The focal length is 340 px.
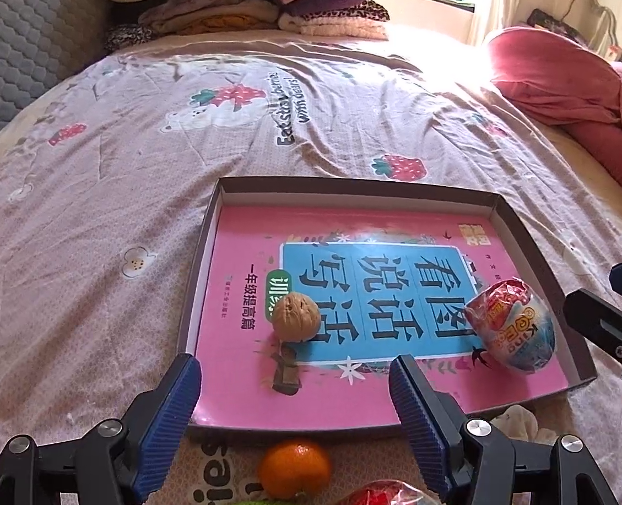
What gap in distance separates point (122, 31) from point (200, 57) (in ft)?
1.910

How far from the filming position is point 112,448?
61 mm

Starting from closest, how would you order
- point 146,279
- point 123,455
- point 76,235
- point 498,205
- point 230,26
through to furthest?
1. point 123,455
2. point 146,279
3. point 76,235
4. point 498,205
5. point 230,26

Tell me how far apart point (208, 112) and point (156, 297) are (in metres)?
0.319

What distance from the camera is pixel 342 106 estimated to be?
1.647 ft

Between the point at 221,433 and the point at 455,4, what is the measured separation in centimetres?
317.3

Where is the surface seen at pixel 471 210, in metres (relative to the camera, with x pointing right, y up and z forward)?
(0.177, 0.048, 0.345)

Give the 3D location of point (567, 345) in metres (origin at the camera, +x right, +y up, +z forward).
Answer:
(0.221, -0.075, 0.222)

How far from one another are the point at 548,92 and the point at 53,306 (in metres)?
0.974

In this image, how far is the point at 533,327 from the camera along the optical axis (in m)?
0.189

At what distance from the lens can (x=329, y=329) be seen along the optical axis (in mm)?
238

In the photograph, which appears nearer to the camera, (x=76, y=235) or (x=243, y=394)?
(x=243, y=394)

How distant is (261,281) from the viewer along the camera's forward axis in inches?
10.41

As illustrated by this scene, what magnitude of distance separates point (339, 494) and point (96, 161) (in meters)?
0.437

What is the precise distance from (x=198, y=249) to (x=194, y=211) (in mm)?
74

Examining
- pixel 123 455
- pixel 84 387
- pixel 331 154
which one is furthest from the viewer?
pixel 331 154

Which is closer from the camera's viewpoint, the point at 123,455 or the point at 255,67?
the point at 123,455

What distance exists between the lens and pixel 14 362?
17.8 centimetres

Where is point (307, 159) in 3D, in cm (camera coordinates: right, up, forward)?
(-0.3, 11.0, 39.3)

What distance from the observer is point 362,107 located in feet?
1.666

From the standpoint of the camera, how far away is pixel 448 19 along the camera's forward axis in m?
2.187

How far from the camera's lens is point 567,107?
1.926 ft

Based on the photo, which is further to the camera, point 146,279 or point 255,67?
point 255,67
